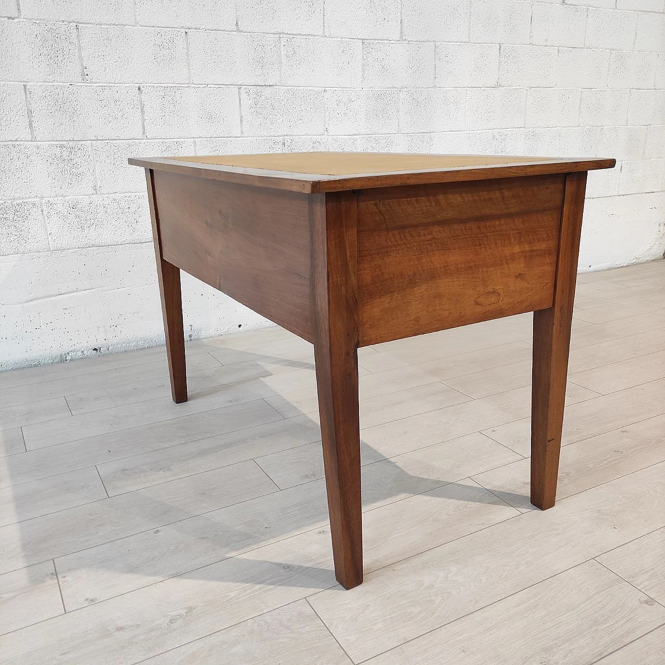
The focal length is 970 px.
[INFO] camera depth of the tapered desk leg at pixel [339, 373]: 200 cm
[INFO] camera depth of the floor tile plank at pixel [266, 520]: 240 cm
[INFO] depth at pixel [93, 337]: 370 cm
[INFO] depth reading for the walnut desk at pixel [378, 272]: 198 cm
